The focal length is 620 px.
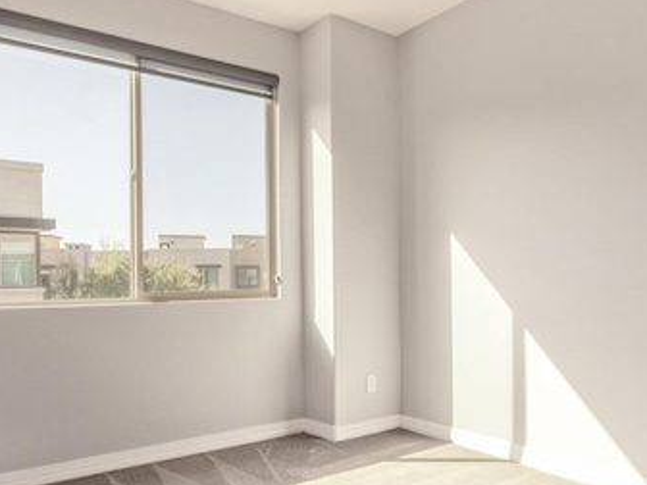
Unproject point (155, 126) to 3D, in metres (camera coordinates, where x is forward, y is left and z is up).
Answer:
(3.60, 0.95, 0.65)

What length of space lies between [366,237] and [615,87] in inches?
65.8

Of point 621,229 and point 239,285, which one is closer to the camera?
point 621,229

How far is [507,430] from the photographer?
10.9ft

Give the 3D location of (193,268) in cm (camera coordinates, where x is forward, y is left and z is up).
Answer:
(369, 76, -16)

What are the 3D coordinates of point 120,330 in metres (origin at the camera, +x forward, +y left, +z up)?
(3.32, 1.07, -0.47)

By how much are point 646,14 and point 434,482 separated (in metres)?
2.38

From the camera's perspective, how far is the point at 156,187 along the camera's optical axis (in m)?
3.58

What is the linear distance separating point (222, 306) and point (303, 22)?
1848 millimetres

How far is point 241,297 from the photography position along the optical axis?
3850 mm

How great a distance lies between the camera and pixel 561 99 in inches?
123

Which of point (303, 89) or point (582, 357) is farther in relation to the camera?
point (303, 89)

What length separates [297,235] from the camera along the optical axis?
4054 millimetres

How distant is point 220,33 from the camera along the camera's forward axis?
381 cm

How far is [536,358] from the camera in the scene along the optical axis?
3195mm

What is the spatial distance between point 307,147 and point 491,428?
2.05 metres

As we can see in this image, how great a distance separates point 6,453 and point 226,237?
1.61 metres

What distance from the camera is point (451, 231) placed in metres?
3.72

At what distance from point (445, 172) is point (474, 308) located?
33.3 inches

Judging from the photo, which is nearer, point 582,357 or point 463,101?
point 582,357

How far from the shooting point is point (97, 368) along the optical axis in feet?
10.6
